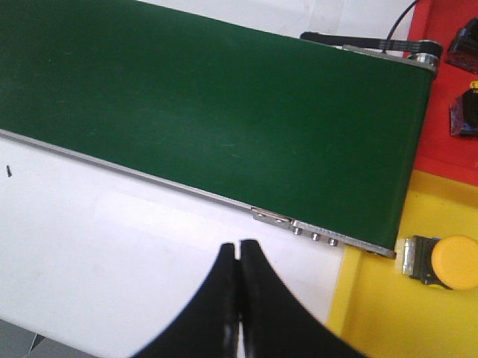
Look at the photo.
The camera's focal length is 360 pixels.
1. If this photo were rotated 360 degrees, which side would the yellow button at pixel (455, 253) be on, left or right?
right
2. Is the yellow button at pixel (455, 253) closer to the image's right edge than to its left edge?
yes
3. If the photo were rotated 180 degrees, which side would the yellow tray at pixel (389, 315) end up on, right or left?
left
